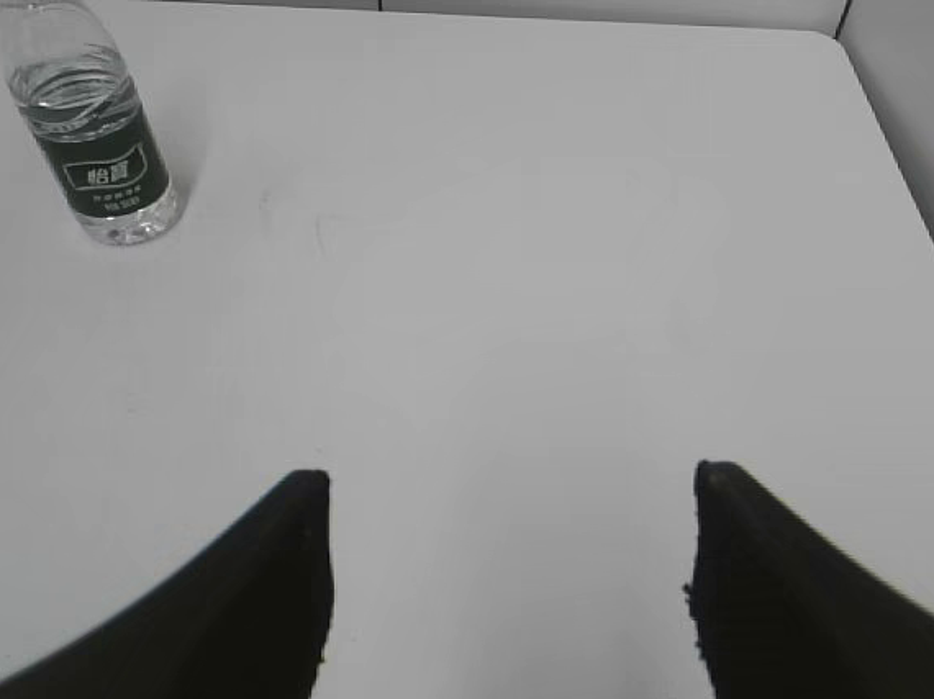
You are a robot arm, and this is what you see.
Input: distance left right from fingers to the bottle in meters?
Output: left: 0.218
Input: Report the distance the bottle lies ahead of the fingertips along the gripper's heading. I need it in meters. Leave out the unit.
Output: 0.336
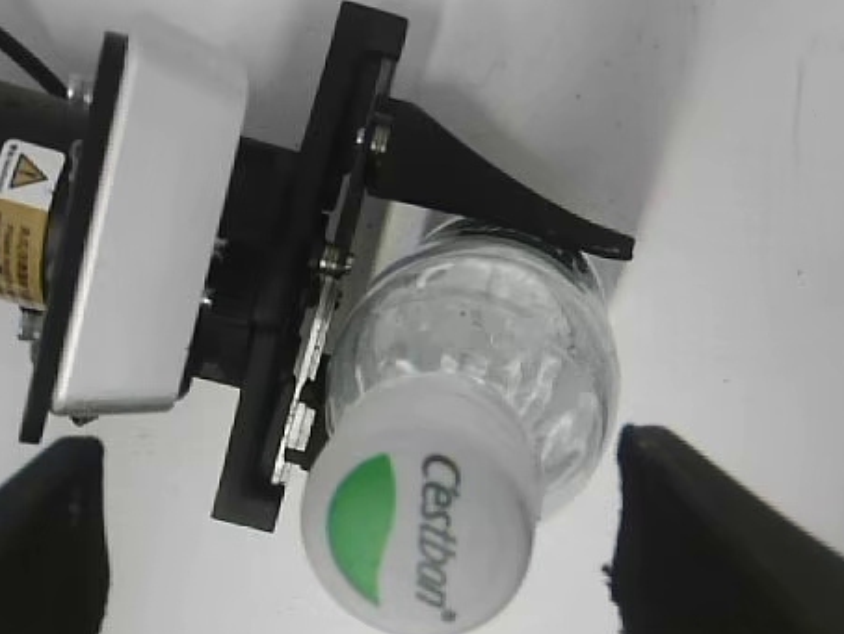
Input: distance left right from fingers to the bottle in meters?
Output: right: 0.018
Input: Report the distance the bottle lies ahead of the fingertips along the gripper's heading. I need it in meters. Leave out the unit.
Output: 0.006
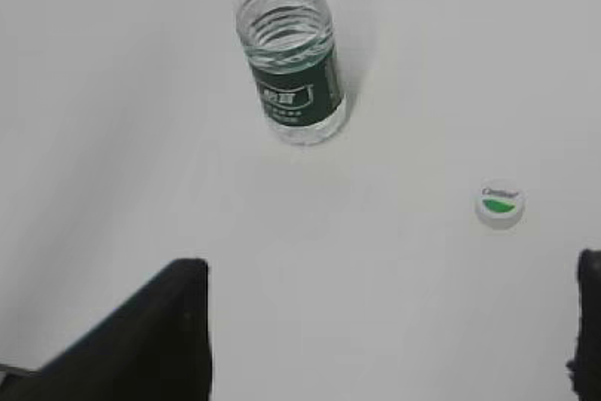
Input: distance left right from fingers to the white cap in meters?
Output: right: 0.077
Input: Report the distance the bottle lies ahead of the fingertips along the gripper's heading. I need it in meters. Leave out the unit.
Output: 0.345
